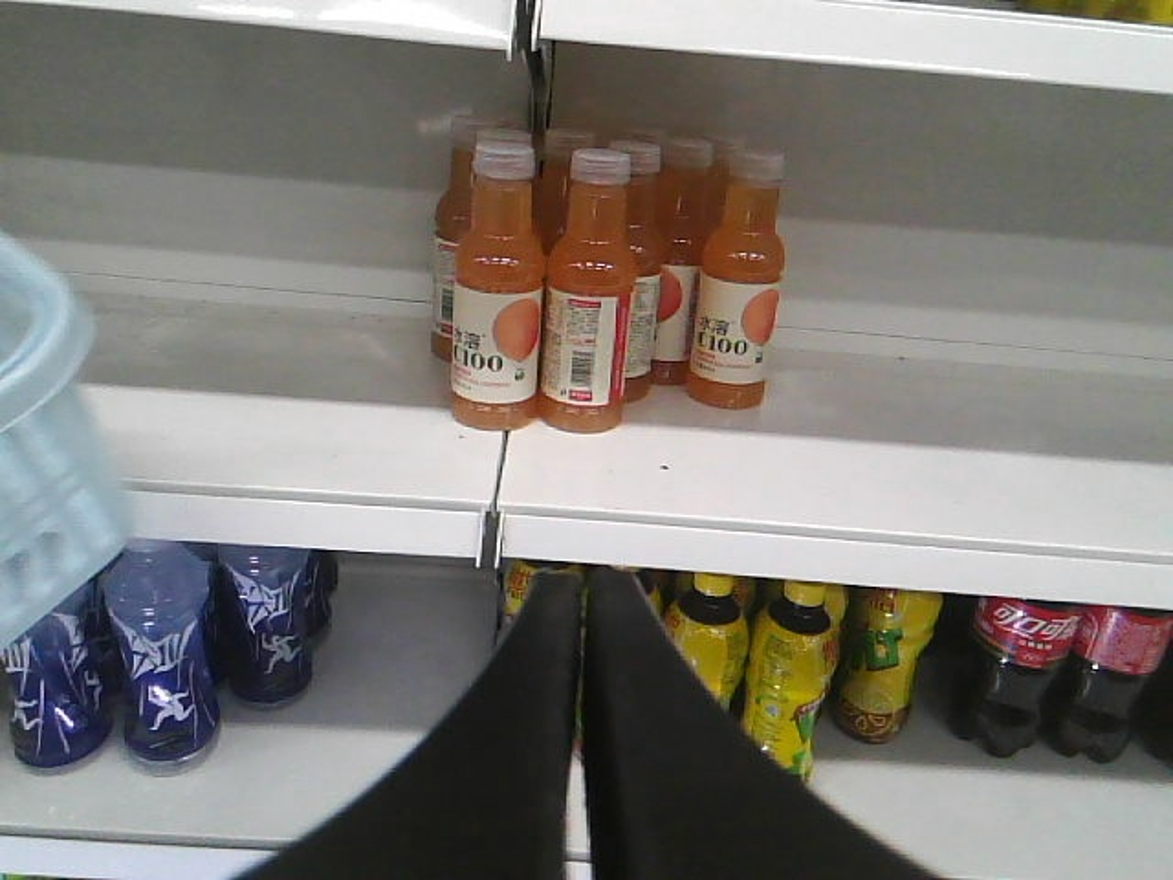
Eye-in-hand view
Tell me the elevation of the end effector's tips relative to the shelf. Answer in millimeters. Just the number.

223

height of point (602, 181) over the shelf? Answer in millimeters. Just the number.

179

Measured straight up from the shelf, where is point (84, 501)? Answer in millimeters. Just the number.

93

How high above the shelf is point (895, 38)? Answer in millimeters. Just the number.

285

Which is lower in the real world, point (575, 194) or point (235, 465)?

point (235, 465)

